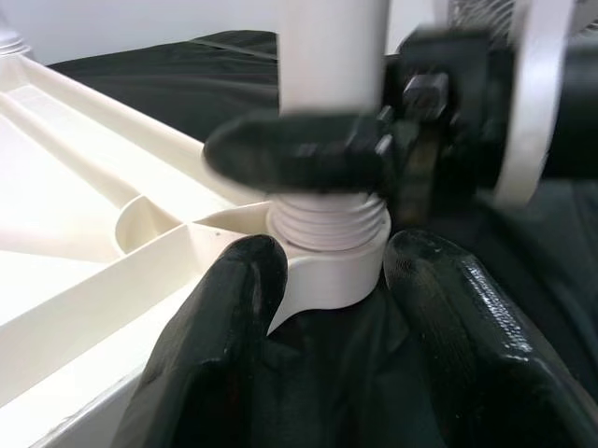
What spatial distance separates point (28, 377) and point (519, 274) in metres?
0.17

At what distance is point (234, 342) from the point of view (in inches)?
2.38

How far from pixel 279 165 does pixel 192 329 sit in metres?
0.05

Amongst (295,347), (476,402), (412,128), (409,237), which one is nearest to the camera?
(476,402)

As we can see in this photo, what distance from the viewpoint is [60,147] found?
0.797 ft

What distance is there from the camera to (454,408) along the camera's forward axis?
2.53 inches

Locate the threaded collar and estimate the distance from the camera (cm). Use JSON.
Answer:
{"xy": [327, 224], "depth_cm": 12.3}

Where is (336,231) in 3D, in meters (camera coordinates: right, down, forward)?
(0.012, 0.003, 0.125)

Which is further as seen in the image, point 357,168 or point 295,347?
point 295,347

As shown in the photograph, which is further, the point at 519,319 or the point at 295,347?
the point at 295,347

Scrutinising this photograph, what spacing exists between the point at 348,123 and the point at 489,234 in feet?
0.38

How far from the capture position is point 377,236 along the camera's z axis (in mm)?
133

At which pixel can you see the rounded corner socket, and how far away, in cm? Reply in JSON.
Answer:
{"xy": [329, 272], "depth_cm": 13.5}

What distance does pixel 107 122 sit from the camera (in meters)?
0.26

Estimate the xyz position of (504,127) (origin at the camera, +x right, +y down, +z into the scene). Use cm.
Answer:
(5.5, -2.6, 10.3)

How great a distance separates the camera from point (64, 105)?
303mm

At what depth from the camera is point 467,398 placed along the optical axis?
0.06m

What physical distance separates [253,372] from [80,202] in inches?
6.91

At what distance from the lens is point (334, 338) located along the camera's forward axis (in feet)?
0.47
